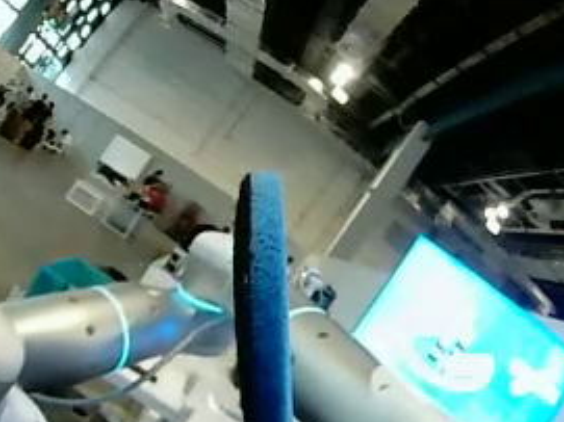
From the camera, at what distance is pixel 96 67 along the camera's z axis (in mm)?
9103

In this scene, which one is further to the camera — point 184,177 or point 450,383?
point 184,177

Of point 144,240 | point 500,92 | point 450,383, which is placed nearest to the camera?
point 450,383

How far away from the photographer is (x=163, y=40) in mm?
9277

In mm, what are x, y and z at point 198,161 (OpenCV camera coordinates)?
(-1688, -1059, 8929)

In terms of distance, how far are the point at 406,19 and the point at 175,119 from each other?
5099mm

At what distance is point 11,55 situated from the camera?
24.090 ft

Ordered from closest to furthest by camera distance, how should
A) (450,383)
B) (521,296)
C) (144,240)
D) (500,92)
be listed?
(450,383), (500,92), (144,240), (521,296)

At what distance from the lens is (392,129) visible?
8.592 metres

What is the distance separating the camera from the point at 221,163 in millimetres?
8923

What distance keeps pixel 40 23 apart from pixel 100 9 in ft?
4.989

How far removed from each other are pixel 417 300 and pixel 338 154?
718.5 centimetres

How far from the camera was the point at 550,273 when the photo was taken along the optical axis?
291.83 inches

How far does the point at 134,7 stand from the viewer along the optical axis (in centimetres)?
928.4

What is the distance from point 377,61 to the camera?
23.839ft

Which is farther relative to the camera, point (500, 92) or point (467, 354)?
point (500, 92)

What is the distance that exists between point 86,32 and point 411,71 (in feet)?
23.387

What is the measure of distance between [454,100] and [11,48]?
865.7 cm

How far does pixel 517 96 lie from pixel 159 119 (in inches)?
269.05

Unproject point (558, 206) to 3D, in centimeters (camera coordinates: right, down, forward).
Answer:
(470.7, -31.1, 652.0)

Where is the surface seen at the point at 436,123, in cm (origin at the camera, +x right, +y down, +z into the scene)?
(264.5, -161.9, 731.4)

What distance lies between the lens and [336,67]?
8101mm

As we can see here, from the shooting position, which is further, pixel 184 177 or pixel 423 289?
pixel 184 177
